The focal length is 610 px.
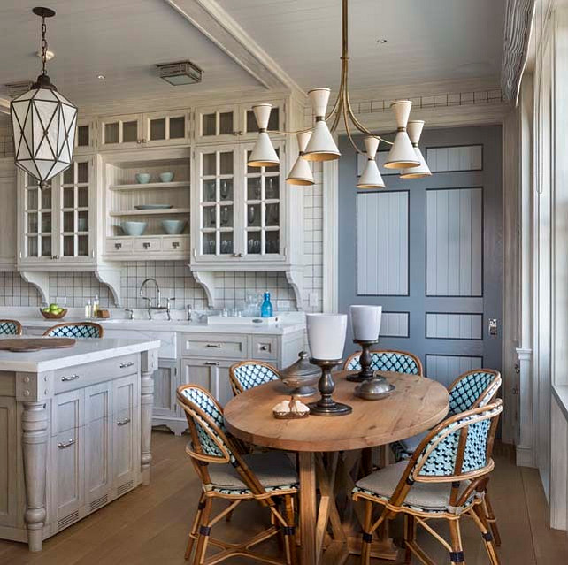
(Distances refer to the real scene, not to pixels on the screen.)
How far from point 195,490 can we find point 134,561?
0.91m

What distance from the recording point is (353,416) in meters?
2.48

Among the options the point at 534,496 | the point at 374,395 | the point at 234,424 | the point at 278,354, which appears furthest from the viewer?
the point at 278,354

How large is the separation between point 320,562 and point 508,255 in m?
2.93

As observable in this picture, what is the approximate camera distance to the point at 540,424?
383 cm

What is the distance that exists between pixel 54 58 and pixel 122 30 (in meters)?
0.83

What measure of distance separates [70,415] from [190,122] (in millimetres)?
2904

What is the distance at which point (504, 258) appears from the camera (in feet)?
15.5

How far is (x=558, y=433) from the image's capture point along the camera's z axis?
10.2 ft

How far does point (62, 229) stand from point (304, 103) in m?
2.48

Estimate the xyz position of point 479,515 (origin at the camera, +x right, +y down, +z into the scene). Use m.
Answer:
(0.84, 1.00, 2.62)

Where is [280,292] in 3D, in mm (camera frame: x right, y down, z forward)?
(-27, 85, 5309)

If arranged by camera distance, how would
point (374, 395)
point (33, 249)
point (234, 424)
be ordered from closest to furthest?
point (234, 424), point (374, 395), point (33, 249)

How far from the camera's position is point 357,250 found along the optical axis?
203 inches

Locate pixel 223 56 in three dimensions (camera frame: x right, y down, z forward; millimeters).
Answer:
(-421, -1575, 4230)

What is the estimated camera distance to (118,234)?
5.70m

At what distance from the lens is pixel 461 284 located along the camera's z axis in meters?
4.86

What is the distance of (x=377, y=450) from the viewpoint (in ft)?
14.4

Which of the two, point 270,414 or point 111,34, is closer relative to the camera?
point 270,414

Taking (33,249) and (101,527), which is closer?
(101,527)

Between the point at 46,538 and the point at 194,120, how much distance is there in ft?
11.3

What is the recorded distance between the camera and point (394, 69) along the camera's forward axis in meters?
4.54

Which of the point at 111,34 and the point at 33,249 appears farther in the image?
the point at 33,249
